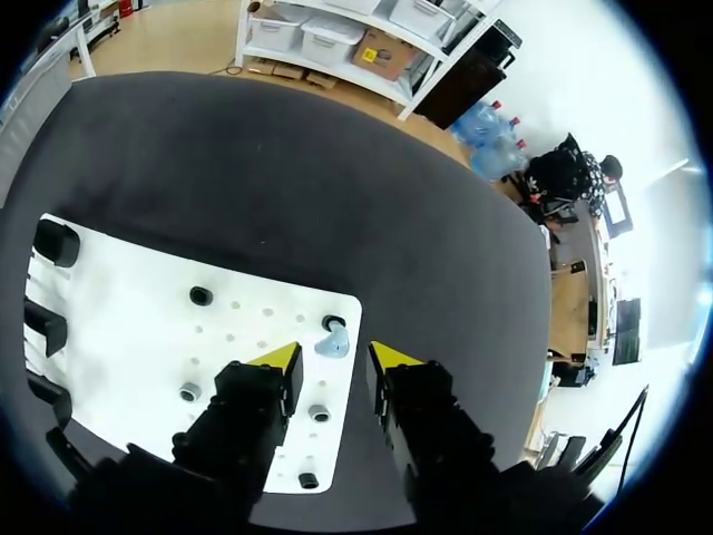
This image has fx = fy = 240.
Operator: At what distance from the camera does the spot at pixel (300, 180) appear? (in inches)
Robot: Approximately 6.4 inches.
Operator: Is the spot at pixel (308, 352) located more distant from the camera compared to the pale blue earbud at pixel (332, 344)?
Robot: Yes.
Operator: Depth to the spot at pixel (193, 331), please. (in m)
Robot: Approximately 0.112 metres.
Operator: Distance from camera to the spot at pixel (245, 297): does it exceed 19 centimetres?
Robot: No.
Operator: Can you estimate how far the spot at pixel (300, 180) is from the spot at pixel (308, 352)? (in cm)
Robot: Approximately 11.8 centimetres.
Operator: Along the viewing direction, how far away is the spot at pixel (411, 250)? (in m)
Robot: Approximately 0.182 metres.
